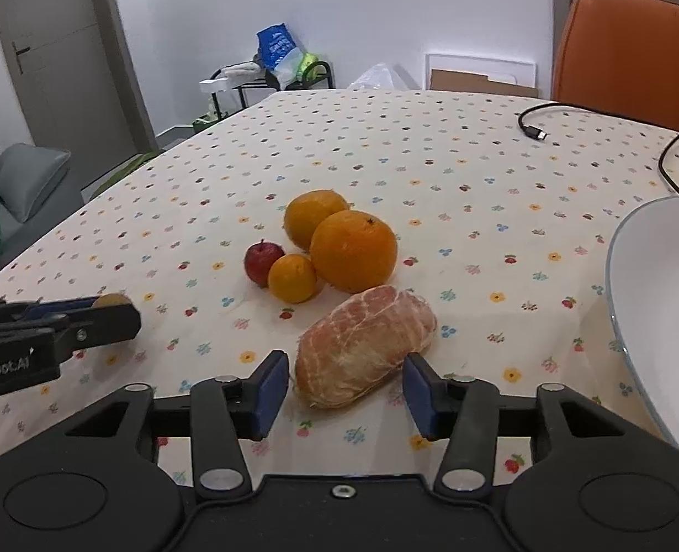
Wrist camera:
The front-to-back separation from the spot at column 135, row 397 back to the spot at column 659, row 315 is 0.072 m.
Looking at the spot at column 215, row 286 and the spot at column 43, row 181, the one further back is the spot at column 43, row 181.
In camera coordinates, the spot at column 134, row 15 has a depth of 2.062 m.
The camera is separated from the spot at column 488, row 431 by 0.072 m.
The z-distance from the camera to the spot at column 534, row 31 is 1.242 m.
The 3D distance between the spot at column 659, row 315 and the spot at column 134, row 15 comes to 2.978 m.
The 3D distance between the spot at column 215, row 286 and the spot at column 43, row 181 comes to 1.481 m.
